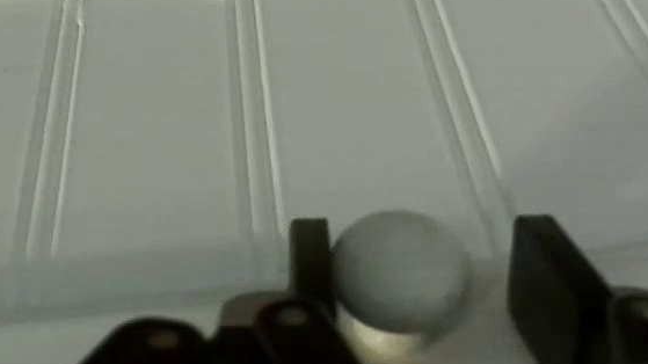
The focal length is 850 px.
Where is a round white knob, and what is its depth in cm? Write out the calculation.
Location: (403, 278)
Edge pixels: (397, 211), (408, 355)
Size in the image = √((408 - 397)² + (355 - 211)²) = 144 px
Physical size ≈ 2.8 cm
Distance = focal length × physical size / size in the image = 850 × 2.8 / 144 = 16.5 cm
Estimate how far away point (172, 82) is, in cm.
24.6
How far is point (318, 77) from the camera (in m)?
0.24
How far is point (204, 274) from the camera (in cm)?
19.7
